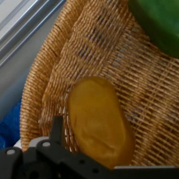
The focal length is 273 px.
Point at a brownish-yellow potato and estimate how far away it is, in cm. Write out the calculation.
Position in the image: (99, 121)
Opposite edges: (72, 133), (124, 114)
Size in pixels = sqrt((124 - 72)^2 + (133 - 114)^2) = 55 px
Real size ≈ 4.8 cm
Depth = focal length * real size / size in pixels = 273 * 4.8 / 55 = 23.8 cm
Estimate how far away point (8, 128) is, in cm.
57.8
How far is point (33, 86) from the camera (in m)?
0.24
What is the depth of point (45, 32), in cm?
43.1
